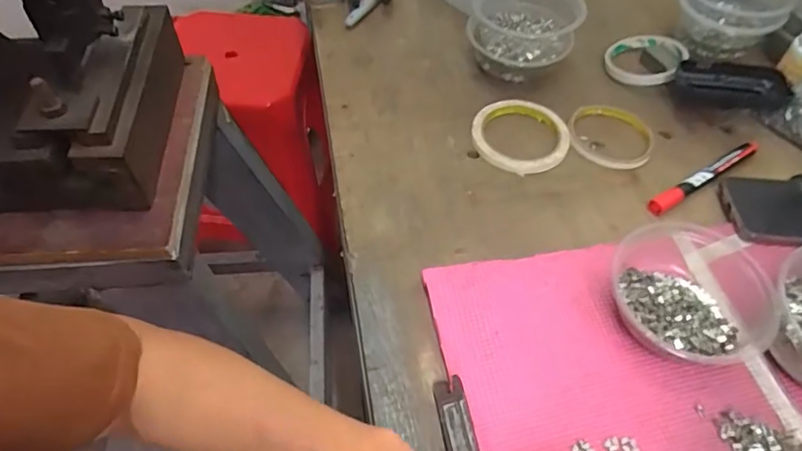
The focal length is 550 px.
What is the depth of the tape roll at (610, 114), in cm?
57.4
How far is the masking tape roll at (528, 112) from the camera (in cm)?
56.9
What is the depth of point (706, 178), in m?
0.53
